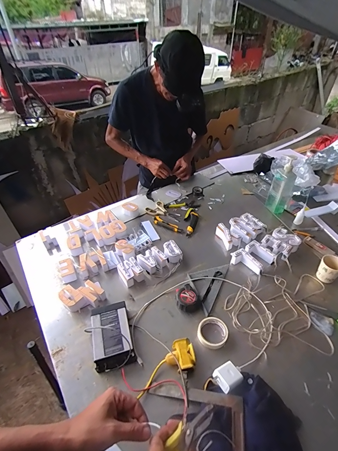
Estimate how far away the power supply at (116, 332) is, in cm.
74.6
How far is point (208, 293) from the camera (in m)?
0.899
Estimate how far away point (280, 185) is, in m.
1.113
